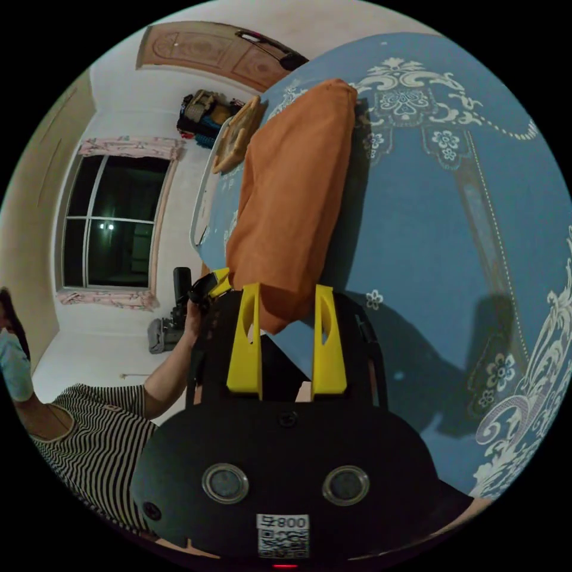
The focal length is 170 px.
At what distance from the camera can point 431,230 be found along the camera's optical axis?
0.14 m

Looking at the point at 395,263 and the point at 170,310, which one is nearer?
the point at 395,263

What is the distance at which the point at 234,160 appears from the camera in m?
0.62

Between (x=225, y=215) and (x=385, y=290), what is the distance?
2.483 feet

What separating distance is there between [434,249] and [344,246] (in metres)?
0.12

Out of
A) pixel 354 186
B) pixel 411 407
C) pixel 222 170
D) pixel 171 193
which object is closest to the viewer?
pixel 411 407

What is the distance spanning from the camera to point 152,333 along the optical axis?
95.59 inches

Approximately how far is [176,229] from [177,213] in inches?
12.35

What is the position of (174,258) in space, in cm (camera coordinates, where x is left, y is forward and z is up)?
(212.5, 269.5, 62.1)

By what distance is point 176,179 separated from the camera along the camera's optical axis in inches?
88.43

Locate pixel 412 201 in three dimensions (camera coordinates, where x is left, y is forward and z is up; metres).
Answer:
(-0.153, 0.151, 0.110)

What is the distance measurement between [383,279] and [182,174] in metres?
3.62

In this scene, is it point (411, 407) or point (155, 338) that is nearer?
point (411, 407)

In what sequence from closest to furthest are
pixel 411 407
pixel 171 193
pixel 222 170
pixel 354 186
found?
pixel 411 407 < pixel 354 186 < pixel 222 170 < pixel 171 193

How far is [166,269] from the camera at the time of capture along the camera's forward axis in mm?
2662

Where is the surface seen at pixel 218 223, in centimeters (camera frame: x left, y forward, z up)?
(35.6, 78.5, 35.1)

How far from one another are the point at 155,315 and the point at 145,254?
1.23 meters

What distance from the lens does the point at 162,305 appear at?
276.5 centimetres

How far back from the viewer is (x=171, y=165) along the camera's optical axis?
2.09 metres

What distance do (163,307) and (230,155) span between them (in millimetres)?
3252

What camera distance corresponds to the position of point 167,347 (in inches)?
96.03

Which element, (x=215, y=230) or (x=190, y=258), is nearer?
(x=215, y=230)

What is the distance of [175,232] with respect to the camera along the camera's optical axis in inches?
101.49
